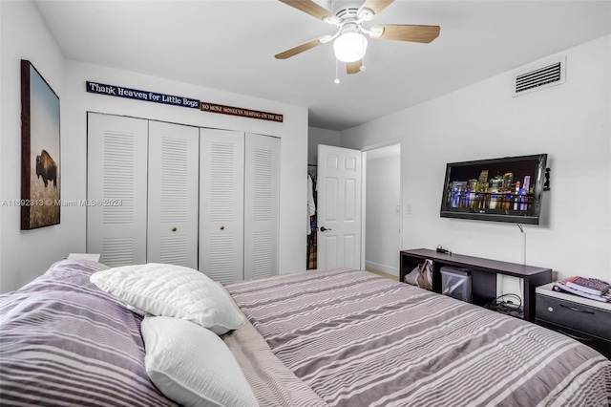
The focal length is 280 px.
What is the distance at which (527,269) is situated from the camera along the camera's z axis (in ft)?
7.91

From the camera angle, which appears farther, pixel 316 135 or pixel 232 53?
pixel 316 135

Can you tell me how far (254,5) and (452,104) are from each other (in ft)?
8.22

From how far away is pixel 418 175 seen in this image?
12.1ft

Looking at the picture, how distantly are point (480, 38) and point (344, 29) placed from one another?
123cm

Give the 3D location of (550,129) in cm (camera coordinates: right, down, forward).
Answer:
(217, -66, 250)

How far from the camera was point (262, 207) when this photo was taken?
3.57 metres

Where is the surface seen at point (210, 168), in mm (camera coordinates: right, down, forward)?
(-1096, -402, 3248)

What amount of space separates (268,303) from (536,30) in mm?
2757

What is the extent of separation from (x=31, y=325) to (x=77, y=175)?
102 inches

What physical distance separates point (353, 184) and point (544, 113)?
7.95 ft

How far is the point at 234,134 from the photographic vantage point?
11.1 feet

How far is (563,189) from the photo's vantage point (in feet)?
7.87

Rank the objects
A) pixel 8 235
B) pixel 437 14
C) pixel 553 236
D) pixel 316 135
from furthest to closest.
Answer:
pixel 316 135 > pixel 553 236 > pixel 437 14 > pixel 8 235

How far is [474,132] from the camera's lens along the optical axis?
10.1 feet

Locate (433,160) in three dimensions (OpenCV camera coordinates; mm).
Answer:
(1589, -537, 3482)

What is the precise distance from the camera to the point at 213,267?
10.7ft

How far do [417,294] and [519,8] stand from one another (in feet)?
6.63

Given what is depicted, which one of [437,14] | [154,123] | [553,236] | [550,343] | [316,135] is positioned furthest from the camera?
[316,135]

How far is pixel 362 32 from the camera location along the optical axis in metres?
1.86

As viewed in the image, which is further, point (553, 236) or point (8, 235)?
point (553, 236)

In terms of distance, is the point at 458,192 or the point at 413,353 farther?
the point at 458,192

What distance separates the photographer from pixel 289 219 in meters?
3.76
